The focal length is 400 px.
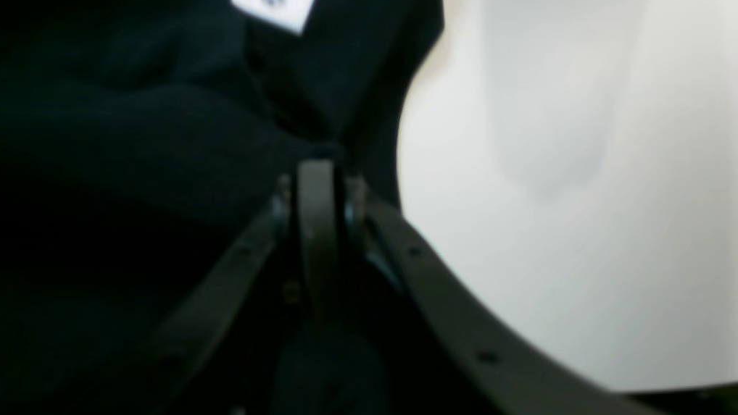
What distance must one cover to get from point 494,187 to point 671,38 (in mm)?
135

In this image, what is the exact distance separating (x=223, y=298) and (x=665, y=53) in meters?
0.26

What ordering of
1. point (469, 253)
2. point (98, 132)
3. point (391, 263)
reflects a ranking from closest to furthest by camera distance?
1. point (391, 263)
2. point (98, 132)
3. point (469, 253)

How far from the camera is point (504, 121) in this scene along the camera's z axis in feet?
0.65

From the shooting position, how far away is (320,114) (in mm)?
161

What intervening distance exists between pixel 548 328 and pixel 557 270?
0.03m

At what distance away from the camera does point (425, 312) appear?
0.07 m

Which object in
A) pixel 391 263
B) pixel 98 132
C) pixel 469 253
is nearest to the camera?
pixel 391 263

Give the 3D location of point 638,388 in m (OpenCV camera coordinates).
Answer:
(0.127, 0.086, 0.197)

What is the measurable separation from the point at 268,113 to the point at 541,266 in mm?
142

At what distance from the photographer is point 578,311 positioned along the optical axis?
194mm

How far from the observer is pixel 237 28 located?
0.16 m

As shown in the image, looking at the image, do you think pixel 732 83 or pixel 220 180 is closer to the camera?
pixel 220 180

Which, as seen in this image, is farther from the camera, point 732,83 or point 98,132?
point 732,83

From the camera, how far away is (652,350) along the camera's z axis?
20.1cm

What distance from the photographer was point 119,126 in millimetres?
142

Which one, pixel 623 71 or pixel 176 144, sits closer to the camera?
pixel 176 144

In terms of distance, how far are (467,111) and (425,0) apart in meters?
0.05

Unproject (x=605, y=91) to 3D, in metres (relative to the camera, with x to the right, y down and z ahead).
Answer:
(0.118, -0.058, 0.213)

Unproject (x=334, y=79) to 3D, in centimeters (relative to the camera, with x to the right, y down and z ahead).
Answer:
(-1.5, -5.2, 16.4)

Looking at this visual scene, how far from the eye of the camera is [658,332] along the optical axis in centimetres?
20.3

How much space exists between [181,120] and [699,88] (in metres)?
0.26

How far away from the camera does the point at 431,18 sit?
0.629 feet
